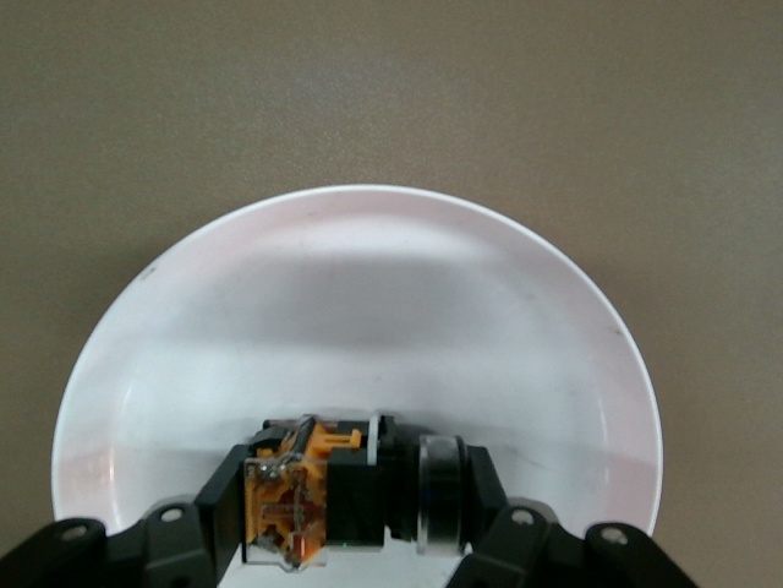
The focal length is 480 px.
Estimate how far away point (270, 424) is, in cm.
15.6
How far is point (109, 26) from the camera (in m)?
0.137
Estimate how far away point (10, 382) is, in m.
0.152
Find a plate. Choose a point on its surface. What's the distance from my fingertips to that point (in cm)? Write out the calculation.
Where the fingertips would meet: pixel (363, 468), depth ~ 16.4 cm
Plate: pixel (338, 300), depth ~ 15.1 cm
Forward = object depth - fingertip depth = 15.1 - 16.4 = -1.3 cm
Right of the fingertips ~ -0.7 cm
Down from the fingertips ~ -5.8 cm
Distance = sqrt(forward**2 + right**2 + down**2) = sqrt((-1.3)**2 + (-0.7)**2 + (-5.8)**2) = 6.0 cm
